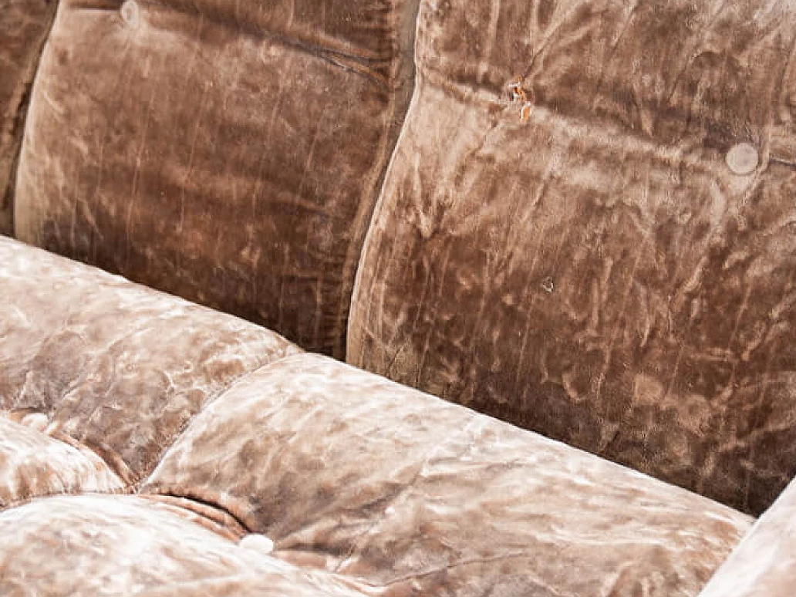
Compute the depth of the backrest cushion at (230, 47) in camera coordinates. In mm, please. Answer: 2367 mm
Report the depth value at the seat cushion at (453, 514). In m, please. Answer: 1.97 m
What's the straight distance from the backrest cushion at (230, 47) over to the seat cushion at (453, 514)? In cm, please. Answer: 69 cm
